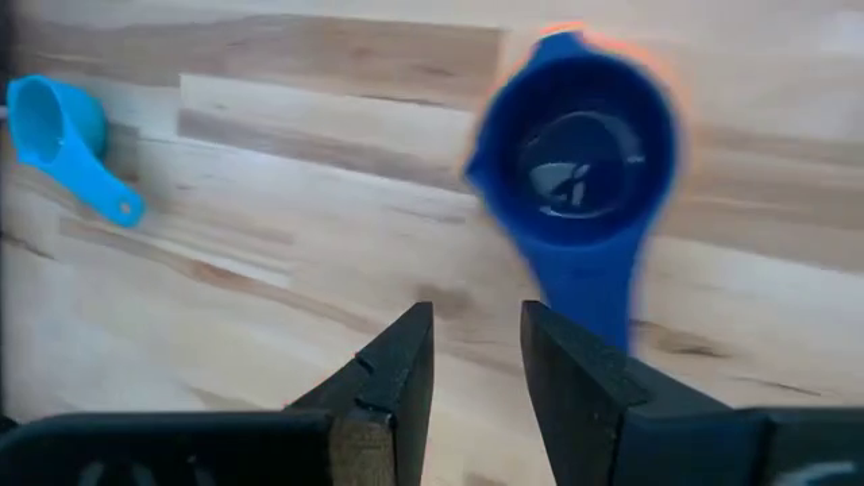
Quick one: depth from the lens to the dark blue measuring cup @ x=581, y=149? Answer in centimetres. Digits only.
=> 20.7
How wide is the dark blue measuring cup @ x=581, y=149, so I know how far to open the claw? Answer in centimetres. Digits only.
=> 7.6
